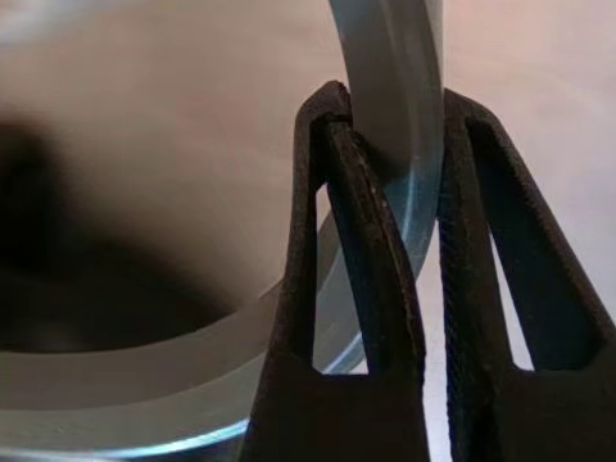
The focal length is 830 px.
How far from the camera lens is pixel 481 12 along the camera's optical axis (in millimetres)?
534

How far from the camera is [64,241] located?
72.8 cm

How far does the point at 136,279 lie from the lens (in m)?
0.729

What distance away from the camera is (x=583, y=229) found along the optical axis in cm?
62.6

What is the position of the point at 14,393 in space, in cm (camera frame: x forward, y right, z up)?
(21.0, -7.1, -3.9)

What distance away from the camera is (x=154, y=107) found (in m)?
0.636

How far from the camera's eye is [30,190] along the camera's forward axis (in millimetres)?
678

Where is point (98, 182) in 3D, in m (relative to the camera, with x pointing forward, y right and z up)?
(0.693, -0.173, 0.041)

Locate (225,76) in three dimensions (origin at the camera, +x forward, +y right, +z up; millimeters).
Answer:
(608, -61, 115)

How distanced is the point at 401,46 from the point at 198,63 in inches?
20.21

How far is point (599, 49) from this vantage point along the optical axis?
20.95 inches

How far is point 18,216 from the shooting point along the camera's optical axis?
2.174 feet

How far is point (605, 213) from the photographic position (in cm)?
61.3
